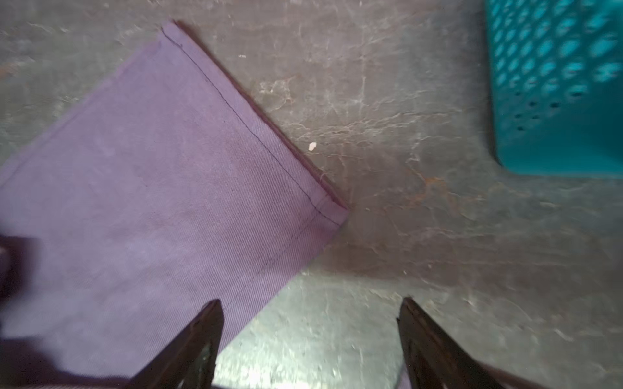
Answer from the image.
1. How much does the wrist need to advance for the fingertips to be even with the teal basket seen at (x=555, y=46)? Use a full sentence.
Ignoring sideways offset, the teal basket seen at (x=555, y=46) is ahead of the fingertips along the tool axis by 7.3 centimeters.
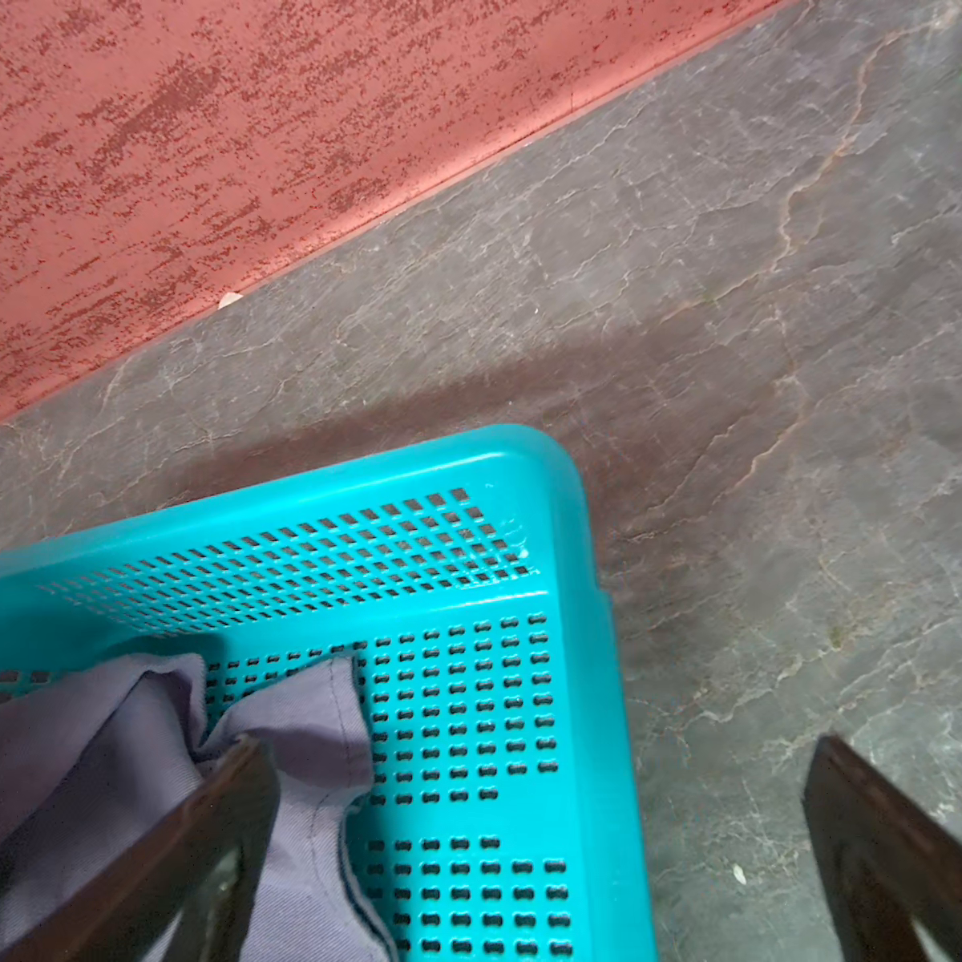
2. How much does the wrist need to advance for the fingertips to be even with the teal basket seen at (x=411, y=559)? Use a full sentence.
Ignoring sideways offset, the teal basket seen at (x=411, y=559) is ahead of the fingertips along the tool axis by 15.6 centimeters.
